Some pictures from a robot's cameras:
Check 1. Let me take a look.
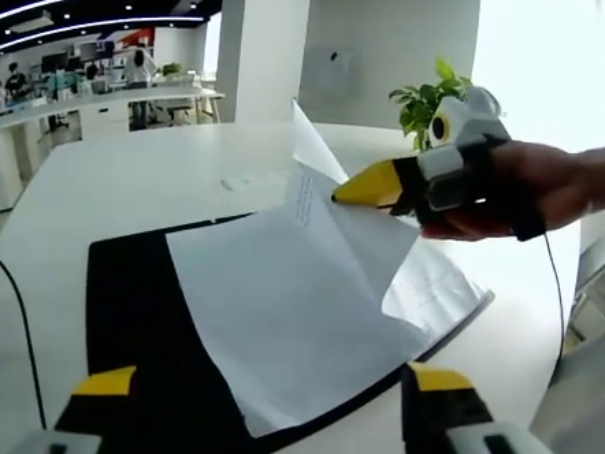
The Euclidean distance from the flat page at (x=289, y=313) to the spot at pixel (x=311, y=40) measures 398.9 centimeters.
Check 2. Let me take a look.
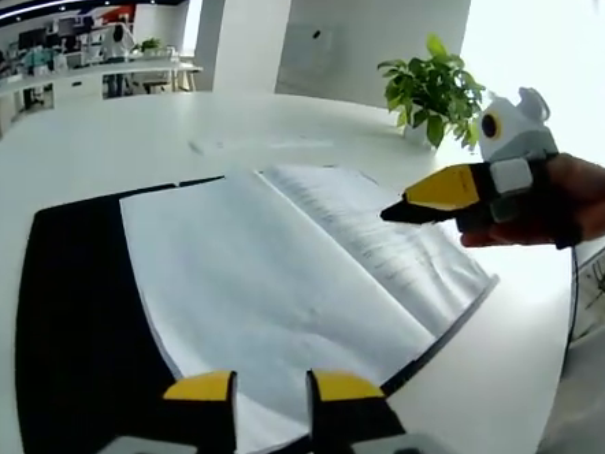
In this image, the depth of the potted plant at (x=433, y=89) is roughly 73.5 centimeters.
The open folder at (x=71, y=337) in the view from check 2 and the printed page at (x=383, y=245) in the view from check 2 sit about 29.8 centimeters from each other.
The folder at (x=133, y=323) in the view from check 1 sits 23.1 centimeters from the camera.
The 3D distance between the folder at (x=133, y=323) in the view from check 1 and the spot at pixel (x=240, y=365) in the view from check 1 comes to 11.3 centimeters.
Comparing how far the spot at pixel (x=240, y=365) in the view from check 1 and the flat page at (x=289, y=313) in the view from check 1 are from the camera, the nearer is the spot at pixel (x=240, y=365) in the view from check 1.
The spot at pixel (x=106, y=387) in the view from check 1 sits 7.0 centimeters from the camera.
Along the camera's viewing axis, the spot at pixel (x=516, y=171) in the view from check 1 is 17.2 centimeters out.
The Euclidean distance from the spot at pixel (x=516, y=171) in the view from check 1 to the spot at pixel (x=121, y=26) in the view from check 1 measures 748.1 centimeters.
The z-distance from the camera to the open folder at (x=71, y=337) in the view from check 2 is 14.0 centimeters.
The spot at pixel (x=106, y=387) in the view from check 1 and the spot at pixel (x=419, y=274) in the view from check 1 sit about 36.3 centimeters from each other.
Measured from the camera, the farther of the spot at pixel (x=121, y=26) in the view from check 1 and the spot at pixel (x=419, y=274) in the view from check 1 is the spot at pixel (x=121, y=26) in the view from check 1.
